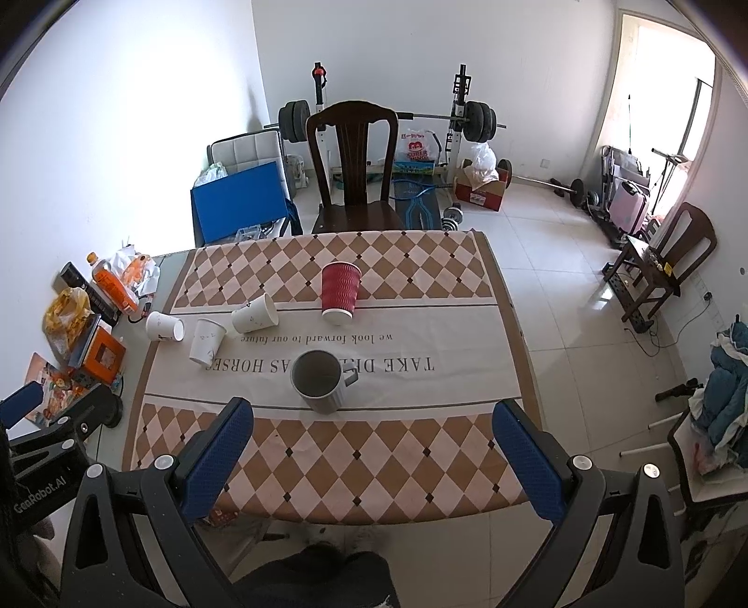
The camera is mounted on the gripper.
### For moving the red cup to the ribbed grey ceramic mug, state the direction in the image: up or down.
down

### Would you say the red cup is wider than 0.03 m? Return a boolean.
true

